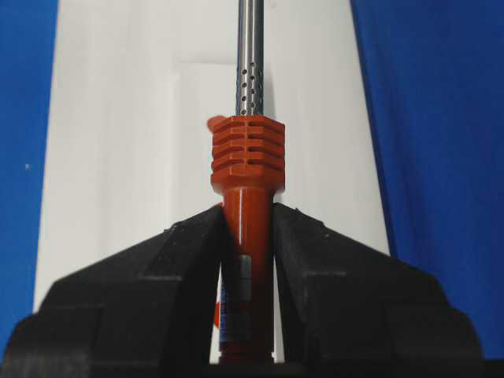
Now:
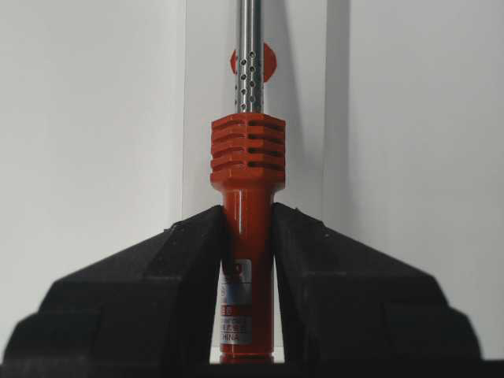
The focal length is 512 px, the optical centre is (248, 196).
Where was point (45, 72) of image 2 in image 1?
[98, 230]
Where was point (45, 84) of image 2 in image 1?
[98, 237]
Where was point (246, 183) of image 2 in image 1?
moved
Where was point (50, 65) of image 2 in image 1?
[102, 225]
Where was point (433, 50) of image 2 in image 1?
[349, 210]
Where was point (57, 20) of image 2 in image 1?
[108, 197]
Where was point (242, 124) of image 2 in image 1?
moved
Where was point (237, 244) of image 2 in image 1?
moved
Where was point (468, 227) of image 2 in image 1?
hidden
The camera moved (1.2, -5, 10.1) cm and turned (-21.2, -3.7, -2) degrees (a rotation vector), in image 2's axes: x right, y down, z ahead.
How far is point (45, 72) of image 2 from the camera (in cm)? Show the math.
Match in image 1: (98, 230)
Lens distortion: small
Corrected for the turn = (98, 230) rotated by (21.2, 3.7, 2) degrees = (130, 32)
Disparity in x = 130 − 45 = 85 px
Pixels from centre = 130 − 248 = -118 px
Depth = (focal length × move right − pixels from centre × move ahead) / disparity = (512 × 1.2 − (-118) × 10.1) / 85 = (614.4 − (-1191.8)) / 85 = 1806.2 / 85 = 21.2 cm
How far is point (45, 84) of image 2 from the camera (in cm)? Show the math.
Match in image 1: (98, 237)
Lens distortion: small
Corrected for the turn = (98, 237) rotated by (21.2, 3.7, 2) degrees = (130, 39)
Disparity in x = 130 − 45 = 85 px
Pixels from centre = 130 − 248 = -118 px
Depth = (focal length × move right − pixels from centre × move ahead) / disparity = (512 × 1.2 − (-118) × 10.1) / 85 = (614.4 − (-1191.8)) / 85 = 1806.2 / 85 = 21.2 cm
